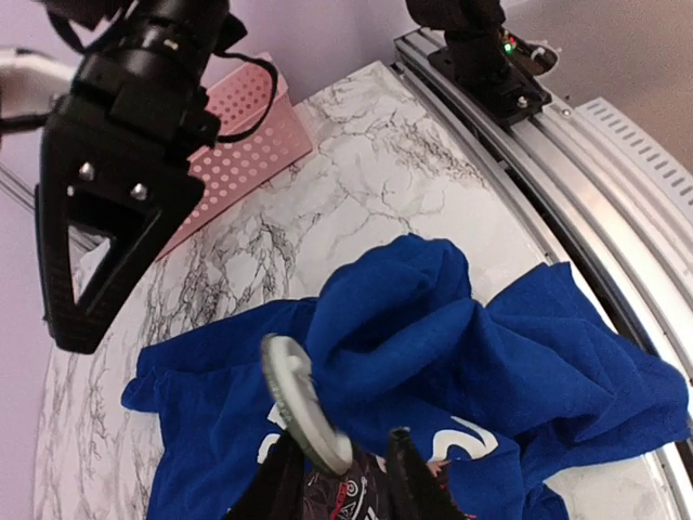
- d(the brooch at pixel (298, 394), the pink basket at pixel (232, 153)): 35.5 centimetres
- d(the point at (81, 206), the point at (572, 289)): 27.0 centimetres
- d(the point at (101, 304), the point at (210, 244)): 31.4 centimetres
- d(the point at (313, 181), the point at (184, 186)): 27.0 centimetres
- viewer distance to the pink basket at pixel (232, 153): 38.7 centimetres
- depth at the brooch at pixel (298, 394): 8.5 centimetres
